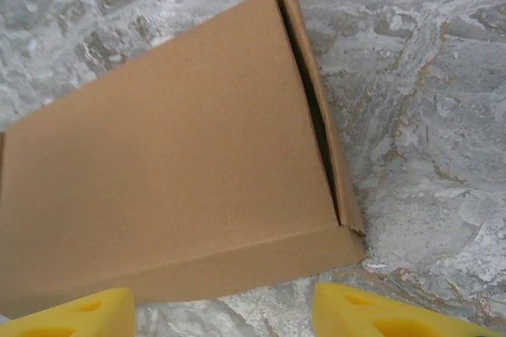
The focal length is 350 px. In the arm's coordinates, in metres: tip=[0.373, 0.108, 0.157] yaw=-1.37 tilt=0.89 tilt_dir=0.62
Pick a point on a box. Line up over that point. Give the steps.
Box: pixel (185, 178)
Spot straight below the gripper: (327, 297)
Offset right in the image ≈ -0.065 m
Offset up in the image ≈ 0.068 m
Image right, in the arm's axes = (cos(yaw), sin(yaw)) = (cos(-1.37), sin(-1.37)) = (0.199, -0.980)
Image up, in the arm's axes = (-sin(yaw), cos(yaw)) = (0.980, 0.199)
Move = offset right × image right + offset up × image up = -0.065 × (0.199, -0.980) + 0.068 × (0.980, 0.199) = (0.054, 0.077) m
Target = tip + move = (0.373, 0.108) + (0.054, 0.077) = (0.427, 0.185) m
Distance to move = √(0.054² + 0.077²) = 0.094 m
Already lined up (within 0.02 m)? 0.094 ≥ 0.02, so no
